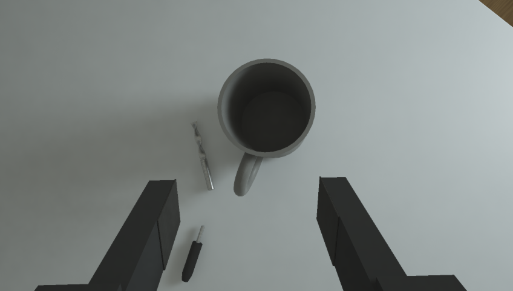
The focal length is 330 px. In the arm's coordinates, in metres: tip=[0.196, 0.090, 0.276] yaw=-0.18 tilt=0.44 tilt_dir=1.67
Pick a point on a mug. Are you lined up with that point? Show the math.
Mug: pixel (264, 114)
Where the gripper would land: (271, 178)
Gap right in the picture ≈ -0.006 m
Gap up in the picture ≈ 0.064 m
Picture right, in the arm's axes = (cos(yaw), sin(yaw)) = (cos(-0.18), sin(-0.18)) = (0.984, -0.179)
Picture up, in the arm's axes = (-sin(yaw), cos(yaw)) = (0.179, 0.984)
Move = gap right · picture right + gap up · picture up = -0.006 · (0.984, -0.179) + 0.064 · (0.179, 0.984) = (0.006, 0.064) m
Goal = tip + move = (0.196, 0.090) + (0.006, 0.064) = (0.202, 0.154) m
Length of the move = √(0.006² + 0.064²) = 0.064 m
Lined up (within 0.02 m)? 0.064 ≥ 0.02, so no
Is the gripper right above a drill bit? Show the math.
Drill bit: pixel (203, 158)
Where the gripper would land: (271, 178)
Gap right in the picture ≈ -0.068 m
Gap up in the picture ≈ 0.021 m
Picture right, in the arm's axes = (cos(yaw), sin(yaw)) = (cos(-0.18), sin(-0.18)) = (0.984, -0.179)
Picture up, in the arm's axes = (-sin(yaw), cos(yaw)) = (0.179, 0.984)
Move = gap right · picture right + gap up · picture up = -0.068 · (0.984, -0.179) + 0.021 · (0.179, 0.984) = (-0.063, 0.033) m
Goal = tip + move = (0.196, 0.090) + (-0.063, 0.033) = (0.133, 0.123) m
Length of the move = √((-0.063)² + 0.033²) = 0.071 m
Lined up (within 0.02 m)? 0.071 ≥ 0.02, so no
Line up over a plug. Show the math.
Plug: pixel (192, 257)
Where the gripper would land: (271, 178)
Gap right in the picture ≈ -0.078 m
Gap up in the picture ≈ -0.074 m
Picture right, in the arm's axes = (cos(yaw), sin(yaw)) = (cos(-0.18), sin(-0.18)) = (0.984, -0.179)
Picture up, in the arm's axes = (-sin(yaw), cos(yaw)) = (0.179, 0.984)
Move = gap right · picture right + gap up · picture up = -0.078 · (0.984, -0.179) + (-0.074) · (0.179, 0.984) = (-0.090, -0.059) m
Goal = tip + move = (0.196, 0.090) + (-0.090, -0.059) = (0.106, 0.031) m
Length of the move = √((-0.090)² + (-0.059)²) = 0.108 m
Lined up before the move (within 0.02 m)? 0.108 ≥ 0.02, so no
